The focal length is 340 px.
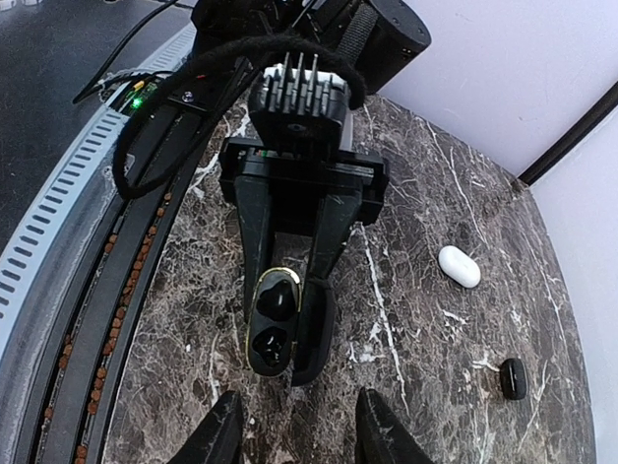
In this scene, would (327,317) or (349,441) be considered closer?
(327,317)

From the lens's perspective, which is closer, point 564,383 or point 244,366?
point 244,366

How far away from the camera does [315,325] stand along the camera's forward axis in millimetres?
144

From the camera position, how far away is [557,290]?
522mm

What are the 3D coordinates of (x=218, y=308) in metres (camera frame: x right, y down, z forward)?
(-0.070, 0.060, 0.254)

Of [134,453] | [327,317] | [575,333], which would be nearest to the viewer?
[327,317]

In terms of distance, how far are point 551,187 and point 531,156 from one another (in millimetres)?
96

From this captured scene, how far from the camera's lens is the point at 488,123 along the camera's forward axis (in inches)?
26.31

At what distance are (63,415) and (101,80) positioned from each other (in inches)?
13.49

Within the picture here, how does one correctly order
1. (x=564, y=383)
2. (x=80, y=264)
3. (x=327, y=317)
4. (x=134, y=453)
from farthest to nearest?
(x=564, y=383), (x=80, y=264), (x=134, y=453), (x=327, y=317)

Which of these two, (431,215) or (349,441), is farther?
(431,215)

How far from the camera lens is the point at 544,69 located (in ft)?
1.757

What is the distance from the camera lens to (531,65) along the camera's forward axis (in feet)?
1.761

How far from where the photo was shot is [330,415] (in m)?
0.242

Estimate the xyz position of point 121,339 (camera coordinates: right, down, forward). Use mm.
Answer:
(-133, 77, 207)

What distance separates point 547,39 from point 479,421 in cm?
68.3

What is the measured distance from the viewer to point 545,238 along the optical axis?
61.1 centimetres

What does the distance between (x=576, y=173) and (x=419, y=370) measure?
66.8 centimetres

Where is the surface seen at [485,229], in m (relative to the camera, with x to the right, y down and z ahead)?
(0.288, -0.005, 0.499)

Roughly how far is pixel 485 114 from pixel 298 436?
71.7 cm

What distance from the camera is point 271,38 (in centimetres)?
10.5

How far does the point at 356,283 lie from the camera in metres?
0.326
